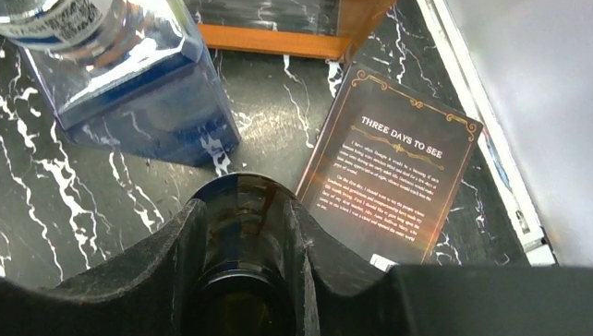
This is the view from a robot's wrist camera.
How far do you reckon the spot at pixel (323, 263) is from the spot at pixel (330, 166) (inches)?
Roughly 11.8 inches

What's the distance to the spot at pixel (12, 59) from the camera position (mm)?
Roughly 371 millimeters

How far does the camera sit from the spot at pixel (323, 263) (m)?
Roughly 0.087 meters

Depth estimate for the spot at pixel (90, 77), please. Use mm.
Roughly 111 millimeters

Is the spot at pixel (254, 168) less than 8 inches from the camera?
No

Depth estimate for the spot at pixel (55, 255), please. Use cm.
Roughly 37.0 centimeters

